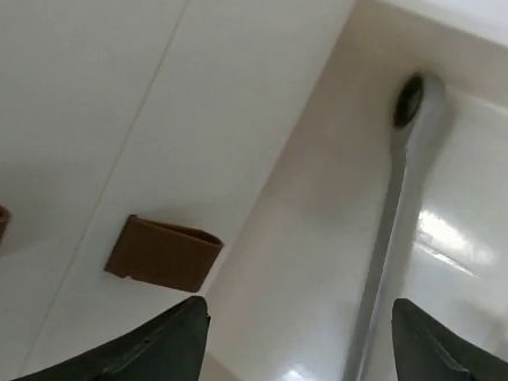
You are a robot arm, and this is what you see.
From the camera's view, which side of the dark reddish-brown handle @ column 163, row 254, right or left, is nearer to the gripper?
right
Which way should a virtual pan shift the view, right or left, so that the dark reddish-brown handle drifts toward the centre?
left
